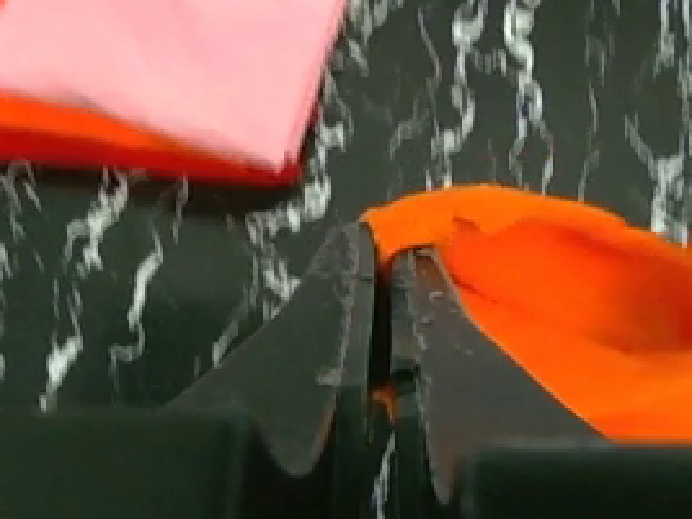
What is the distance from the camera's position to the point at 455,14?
76.6 centimetres

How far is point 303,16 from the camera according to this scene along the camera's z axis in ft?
2.255

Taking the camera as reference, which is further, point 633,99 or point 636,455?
point 633,99

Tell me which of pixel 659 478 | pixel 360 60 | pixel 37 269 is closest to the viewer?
pixel 659 478

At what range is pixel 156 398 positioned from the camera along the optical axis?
632 mm

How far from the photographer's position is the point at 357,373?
0.094m

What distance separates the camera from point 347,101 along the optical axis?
0.726 m

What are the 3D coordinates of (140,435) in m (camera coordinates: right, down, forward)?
(-0.007, 0.006, 0.036)

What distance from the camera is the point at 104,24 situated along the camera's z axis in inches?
25.83

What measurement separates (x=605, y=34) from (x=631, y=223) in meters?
0.164

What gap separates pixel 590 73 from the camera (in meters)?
0.751

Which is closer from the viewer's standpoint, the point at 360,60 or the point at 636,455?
the point at 636,455

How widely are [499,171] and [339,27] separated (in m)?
0.167

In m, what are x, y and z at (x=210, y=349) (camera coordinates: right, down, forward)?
(-0.084, 0.055, 0.647)

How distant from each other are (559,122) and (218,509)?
71.8cm

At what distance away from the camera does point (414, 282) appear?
0.119 m

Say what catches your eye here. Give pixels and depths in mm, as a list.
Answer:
- folded red-orange t-shirt (91, 138): 653 mm
- folded light pink t-shirt (179, 3): 674 mm

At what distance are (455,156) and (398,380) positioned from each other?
0.631 meters
